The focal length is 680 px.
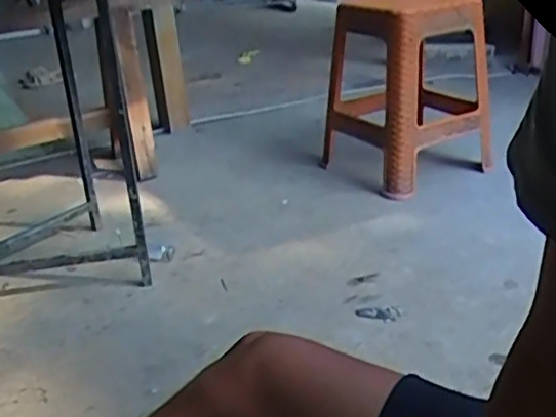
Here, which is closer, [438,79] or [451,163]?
[451,163]

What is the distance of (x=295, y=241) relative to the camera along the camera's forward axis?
155.8 centimetres

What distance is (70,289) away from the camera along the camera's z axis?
1.355m

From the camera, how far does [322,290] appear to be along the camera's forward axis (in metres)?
1.328

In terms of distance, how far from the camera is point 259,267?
1.450 metres

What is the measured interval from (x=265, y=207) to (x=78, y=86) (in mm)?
524

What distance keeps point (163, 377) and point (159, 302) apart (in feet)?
0.742

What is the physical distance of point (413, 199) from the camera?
5.467 ft

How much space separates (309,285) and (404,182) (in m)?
0.428

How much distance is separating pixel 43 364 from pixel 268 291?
0.437 metres

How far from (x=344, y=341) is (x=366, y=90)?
1321mm

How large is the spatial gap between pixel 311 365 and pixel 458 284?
2.222ft

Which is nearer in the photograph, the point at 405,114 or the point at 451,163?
the point at 405,114

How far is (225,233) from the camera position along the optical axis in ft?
5.303

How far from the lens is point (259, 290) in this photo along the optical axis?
134.7cm

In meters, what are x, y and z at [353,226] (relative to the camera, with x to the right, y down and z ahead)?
(0.175, 0.043, 1.579)

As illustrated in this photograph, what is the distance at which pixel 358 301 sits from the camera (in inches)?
50.40

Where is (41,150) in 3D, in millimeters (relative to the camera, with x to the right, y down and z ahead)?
(-681, -168, 1933)

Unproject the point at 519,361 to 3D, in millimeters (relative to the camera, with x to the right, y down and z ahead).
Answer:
(169, 107, 480)

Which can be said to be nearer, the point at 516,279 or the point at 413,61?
the point at 516,279

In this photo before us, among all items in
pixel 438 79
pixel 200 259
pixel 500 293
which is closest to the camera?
pixel 500 293

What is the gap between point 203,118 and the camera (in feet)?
7.514

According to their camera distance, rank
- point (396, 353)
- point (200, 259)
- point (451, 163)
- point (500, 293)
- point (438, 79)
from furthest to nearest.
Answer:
point (438, 79), point (451, 163), point (200, 259), point (500, 293), point (396, 353)
